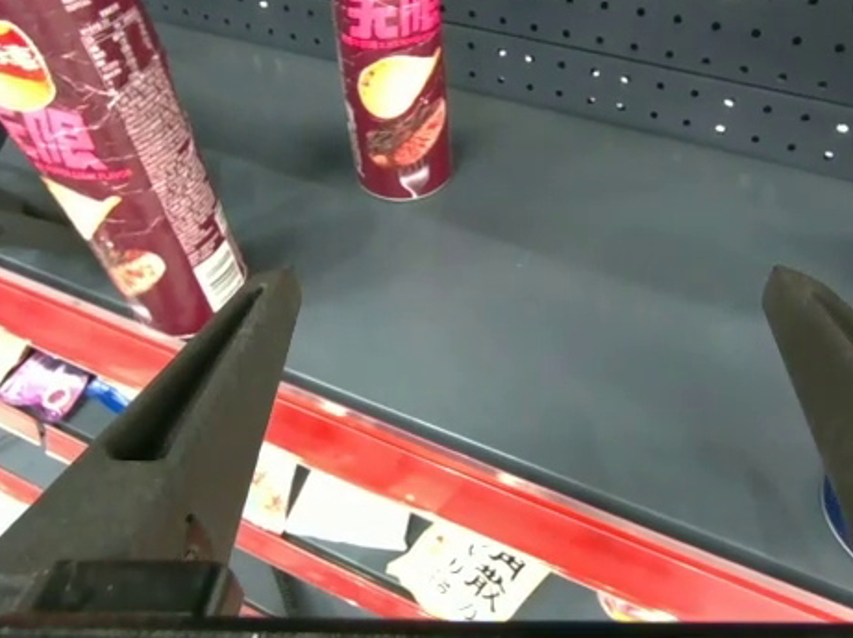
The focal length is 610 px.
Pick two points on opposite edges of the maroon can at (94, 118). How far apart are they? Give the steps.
Physical size: about 6.2 cm
Edges: (35, 166), (165, 64)
Size in pixels = sqrt((165 - 35)^2 + (166 - 64)^2) = 165 px
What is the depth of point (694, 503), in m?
0.270
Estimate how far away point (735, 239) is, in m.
0.384
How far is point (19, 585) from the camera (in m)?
0.062
